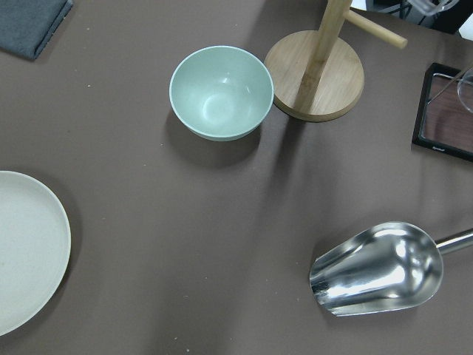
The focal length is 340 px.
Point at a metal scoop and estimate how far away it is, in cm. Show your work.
Pixel: (388, 268)
Edge pixels: (386, 222), (398, 309)
Size in pixels = sqrt((398 - 386)^2 + (309 - 222)^2) = 88 px
Actual size: about 9.8 cm
Distance from the camera = focal length * actual size / size in pixels = 340 * 9.8 / 88 = 37.9 cm
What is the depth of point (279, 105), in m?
0.491
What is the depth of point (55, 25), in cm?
52.6
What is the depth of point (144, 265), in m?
0.426
